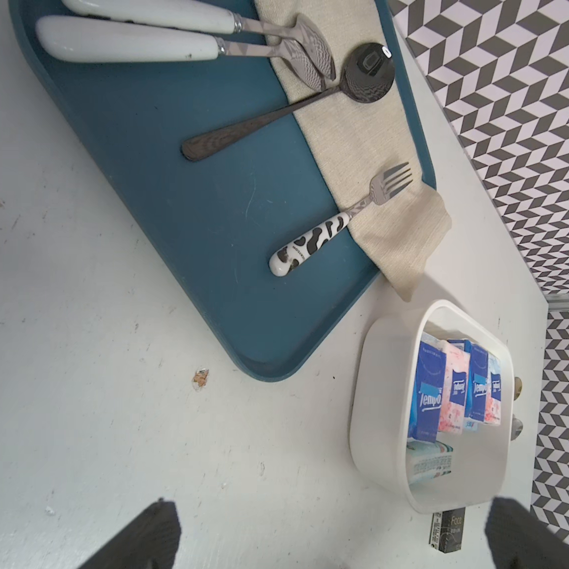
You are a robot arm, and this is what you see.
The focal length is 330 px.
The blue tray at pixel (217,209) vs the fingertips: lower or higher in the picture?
Higher.
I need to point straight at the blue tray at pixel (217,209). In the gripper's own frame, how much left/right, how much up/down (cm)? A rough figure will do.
6 cm left, then 5 cm up.
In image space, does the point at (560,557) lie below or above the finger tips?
Below.
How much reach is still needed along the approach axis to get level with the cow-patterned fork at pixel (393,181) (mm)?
Approx. 280 mm.
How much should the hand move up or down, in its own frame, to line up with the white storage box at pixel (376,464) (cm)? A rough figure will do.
14 cm down.
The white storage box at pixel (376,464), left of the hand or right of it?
Right.
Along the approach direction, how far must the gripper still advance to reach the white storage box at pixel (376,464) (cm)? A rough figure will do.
Approx. 13 cm.
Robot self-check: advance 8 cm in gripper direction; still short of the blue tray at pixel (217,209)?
Yep.
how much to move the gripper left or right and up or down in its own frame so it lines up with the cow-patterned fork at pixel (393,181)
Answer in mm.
80 mm right, then 50 mm up.
